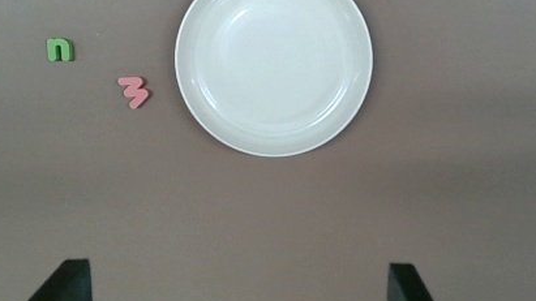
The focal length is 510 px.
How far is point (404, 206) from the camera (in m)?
0.556
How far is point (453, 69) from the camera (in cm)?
52.9
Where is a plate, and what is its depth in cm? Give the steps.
Location: (271, 46)
Edges: (175, 58), (372, 58)
Size in pixels = 372 - 175 = 197 px
True size ≈ 19.9 cm
Depth = focal length · true size / size in pixels = 510 · 19.9 / 197 = 51.5 cm
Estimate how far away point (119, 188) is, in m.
0.560
